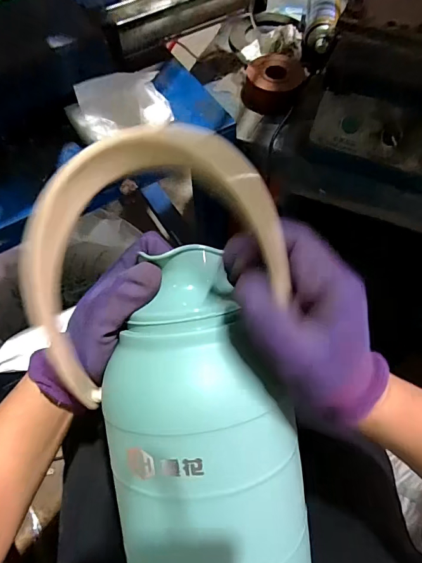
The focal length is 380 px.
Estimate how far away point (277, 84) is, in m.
0.64
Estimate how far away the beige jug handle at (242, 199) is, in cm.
23.1
